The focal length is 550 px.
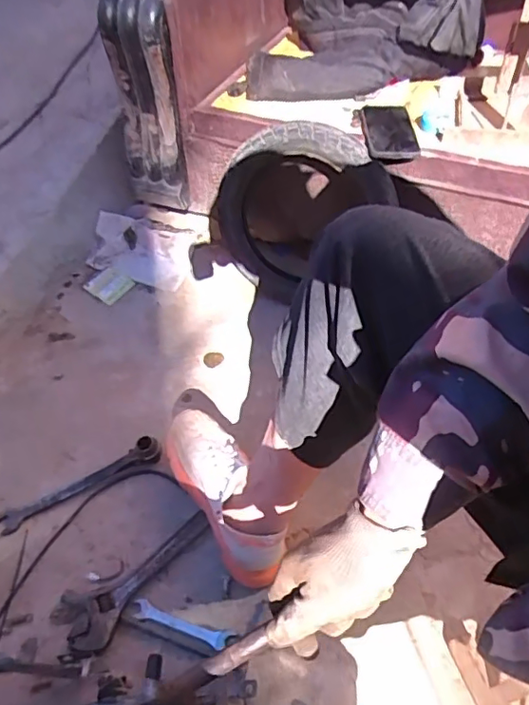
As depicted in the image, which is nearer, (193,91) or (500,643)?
(500,643)

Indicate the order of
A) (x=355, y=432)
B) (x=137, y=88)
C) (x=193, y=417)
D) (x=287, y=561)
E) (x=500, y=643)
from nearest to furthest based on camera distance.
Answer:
(x=500, y=643) → (x=287, y=561) → (x=355, y=432) → (x=193, y=417) → (x=137, y=88)

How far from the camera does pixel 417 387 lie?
43.0cm

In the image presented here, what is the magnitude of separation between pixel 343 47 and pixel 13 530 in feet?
3.326

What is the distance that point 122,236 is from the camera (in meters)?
1.246

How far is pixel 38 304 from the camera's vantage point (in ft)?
3.740

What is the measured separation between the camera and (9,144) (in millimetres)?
1222

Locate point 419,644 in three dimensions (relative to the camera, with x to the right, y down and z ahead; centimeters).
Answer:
(20.1, 38.0, 69.6)

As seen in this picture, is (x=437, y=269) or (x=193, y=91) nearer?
(x=437, y=269)

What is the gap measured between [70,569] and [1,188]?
83.9 cm

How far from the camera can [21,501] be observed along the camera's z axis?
34.29 inches

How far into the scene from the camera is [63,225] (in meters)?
1.171

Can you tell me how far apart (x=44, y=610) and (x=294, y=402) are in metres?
0.490

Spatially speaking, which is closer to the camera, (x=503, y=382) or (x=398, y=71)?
(x=503, y=382)

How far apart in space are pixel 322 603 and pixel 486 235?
73.7 cm

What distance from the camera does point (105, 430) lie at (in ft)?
3.104

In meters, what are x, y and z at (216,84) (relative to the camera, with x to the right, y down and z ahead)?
(-0.091, -0.502, 1.045)

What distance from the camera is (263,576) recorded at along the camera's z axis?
2.399 ft

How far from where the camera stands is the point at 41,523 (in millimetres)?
847

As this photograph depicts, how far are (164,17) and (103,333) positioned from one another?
0.564m

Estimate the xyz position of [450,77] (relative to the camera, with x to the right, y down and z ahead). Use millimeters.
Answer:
(342, -504, 1020)

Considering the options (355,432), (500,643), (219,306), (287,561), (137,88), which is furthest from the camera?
(219,306)

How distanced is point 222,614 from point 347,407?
0.366m
